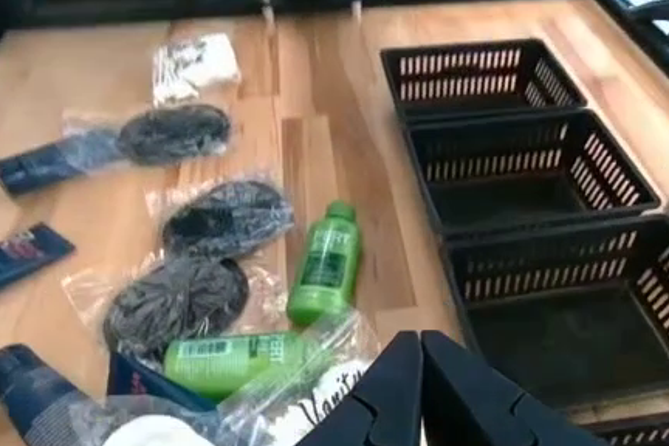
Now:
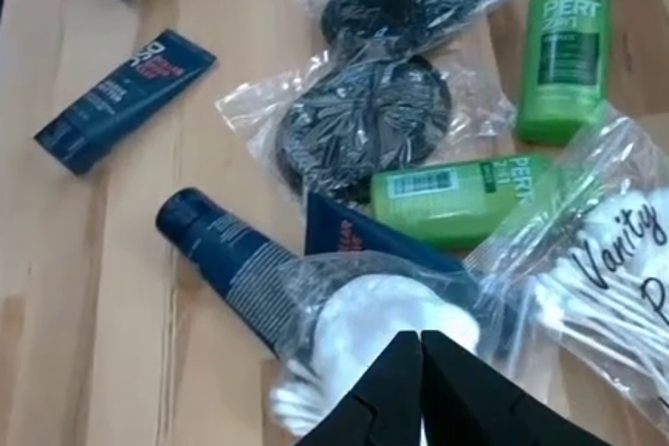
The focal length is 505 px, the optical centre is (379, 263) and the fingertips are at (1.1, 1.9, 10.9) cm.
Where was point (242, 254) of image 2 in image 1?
[49, 398]
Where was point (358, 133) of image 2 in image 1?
[170, 311]
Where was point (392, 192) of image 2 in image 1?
[181, 354]
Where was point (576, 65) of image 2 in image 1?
[328, 274]
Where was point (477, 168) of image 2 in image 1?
[247, 339]
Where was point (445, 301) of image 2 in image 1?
[197, 435]
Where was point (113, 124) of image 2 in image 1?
out of view
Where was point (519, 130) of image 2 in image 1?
[287, 315]
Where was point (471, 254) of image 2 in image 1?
[224, 401]
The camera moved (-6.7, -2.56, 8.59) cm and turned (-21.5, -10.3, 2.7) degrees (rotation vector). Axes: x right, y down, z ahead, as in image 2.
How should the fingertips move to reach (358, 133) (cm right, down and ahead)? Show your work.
In image 1: (170, 311)
Lens distortion: small
With the camera's turn undone = (170, 311) rotated by (21.5, 10.3, -2.7) degrees = (264, 127)
Parallax in x = 264 - 358 = -94 px
Pixels from centre = 264 - 379 = -115 px
Depth = (focal length * move right - pixels from centre * move ahead) / parallax = (505 * (-6.7) - (-115) * 8.59) / (-94) = (-3383.5 - (-987.85)) / (-94) = -2395.65 / (-94) = 25.5 cm
Right of the camera = (x - centre x) * depth / focal length = (358 - 379) * 25.5 / 505 = -1.1 cm
Down from the camera = (y - centre y) * depth / focal length = (133 - 263) * 25.5 / 505 = -6.6 cm
From the fingertips = (right, down, depth) - fingertips = (-1.1, -6.6, 25.5) - (1.1, 1.9, 10.9) = (-2.2, -8.5, 14.6) cm
Would closing now pinch that exact spot? no
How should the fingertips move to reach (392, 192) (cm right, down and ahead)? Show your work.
In image 1: (181, 354)
Lens distortion: small
With the camera's turn undone = (181, 354) rotated by (21.5, 10.3, -2.7) degrees = (280, 169)
Parallax in x = 280 - 392 = -112 px
Pixels from centre = 280 - 379 = -99 px
Depth = (focal length * move right - pixels from centre * move ahead) / parallax = (505 * (-6.7) - (-99) * 8.59) / (-112) = (-3383.5 - (-850.41)) / (-112) = -2533.09 / (-112) = 22.6 cm
Right of the camera = (x - centre x) * depth / focal length = (392 - 379) * 22.6 / 505 = 0.6 cm
Down from the camera = (y - centre y) * depth / focal length = (192 - 263) * 22.6 / 505 = -3.2 cm
From the fingertips = (right, down, depth) - fingertips = (0.6, -3.2, 22.6) - (1.1, 1.9, 10.9) = (-0.5, -5.1, 11.7) cm
Would closing now pinch that exact spot? no
